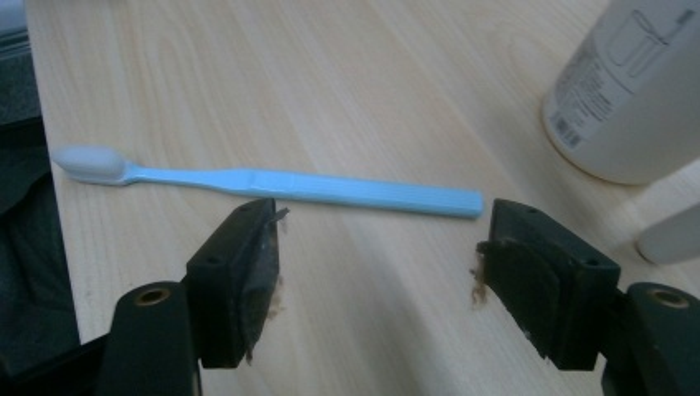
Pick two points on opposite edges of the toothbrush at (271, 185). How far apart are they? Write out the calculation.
True size ≈ 18.4 cm
Edge pixels: (54, 159), (480, 210)
Size in pixels = √((480 − 54)² + (210 − 159)²) = 429 px
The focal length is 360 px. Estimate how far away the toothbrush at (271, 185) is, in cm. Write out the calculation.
Distance = focal length × true size ÷ size in pixels = 360 × 18.4 ÷ 429 = 15.4 cm
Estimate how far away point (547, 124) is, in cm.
17.7
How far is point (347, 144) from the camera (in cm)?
17.6
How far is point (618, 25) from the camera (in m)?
0.131
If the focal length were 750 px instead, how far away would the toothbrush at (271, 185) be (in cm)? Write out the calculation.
Distance = focal length × true size ÷ size in pixels = 750 × 18.4 ÷ 429 = 32.2 cm
